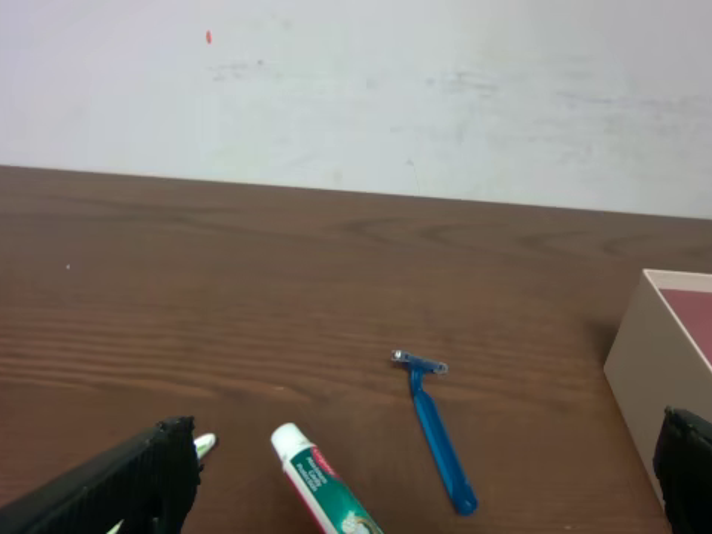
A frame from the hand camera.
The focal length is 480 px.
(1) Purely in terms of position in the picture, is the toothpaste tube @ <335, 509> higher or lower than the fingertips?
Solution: Lower
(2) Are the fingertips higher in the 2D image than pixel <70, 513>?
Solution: Yes
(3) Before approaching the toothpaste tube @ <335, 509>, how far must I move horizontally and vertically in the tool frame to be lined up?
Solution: Left by 3.9 centimetres; down by 13.8 centimetres
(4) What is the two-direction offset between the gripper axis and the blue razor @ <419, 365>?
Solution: Right by 0.1 centimetres; down by 14.6 centimetres
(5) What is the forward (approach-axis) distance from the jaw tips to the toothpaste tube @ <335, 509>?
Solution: 8.8 centimetres
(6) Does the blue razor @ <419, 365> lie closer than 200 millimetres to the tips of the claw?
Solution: No
